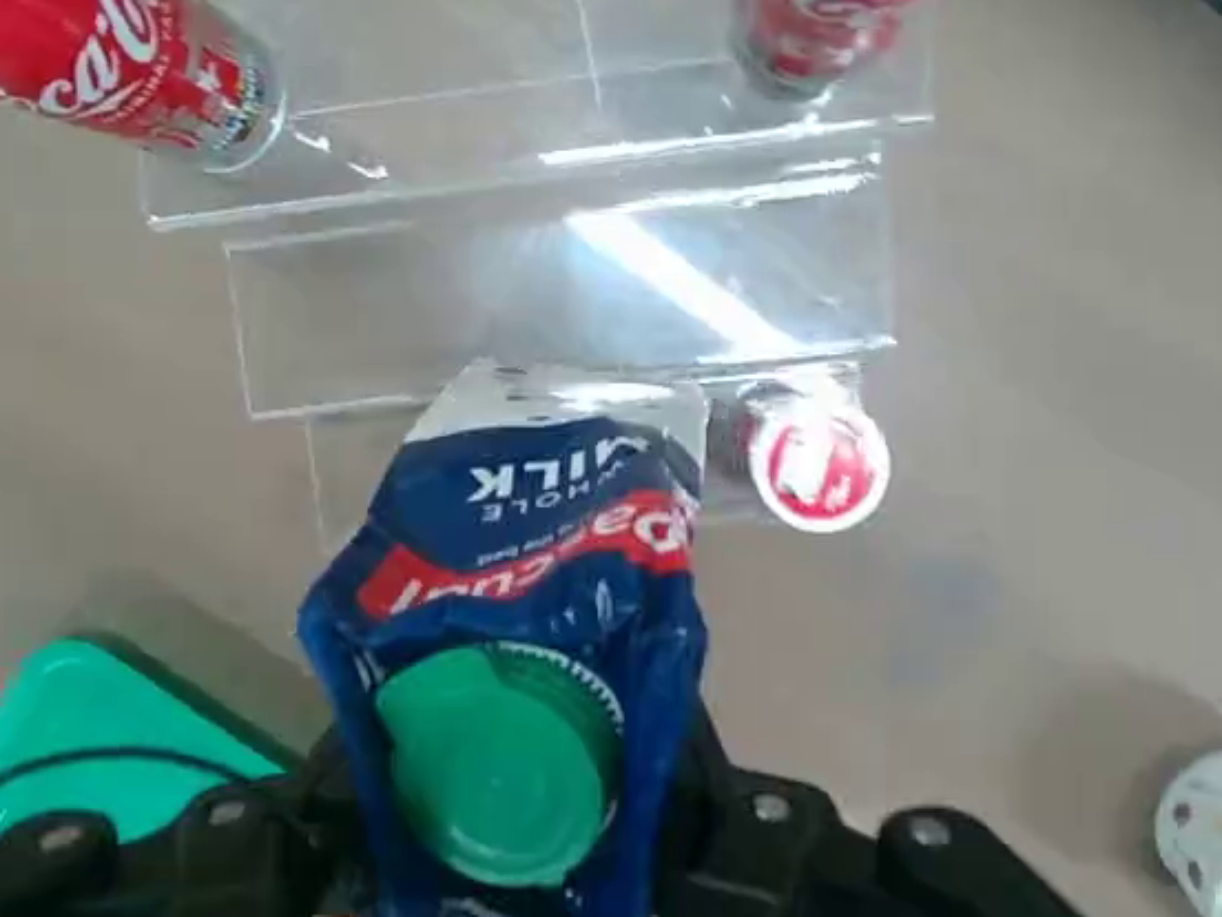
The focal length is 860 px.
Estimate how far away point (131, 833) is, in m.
0.513
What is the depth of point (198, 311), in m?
0.472
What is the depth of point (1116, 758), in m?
0.476
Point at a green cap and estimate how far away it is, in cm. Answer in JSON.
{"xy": [503, 729], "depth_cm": 9.8}
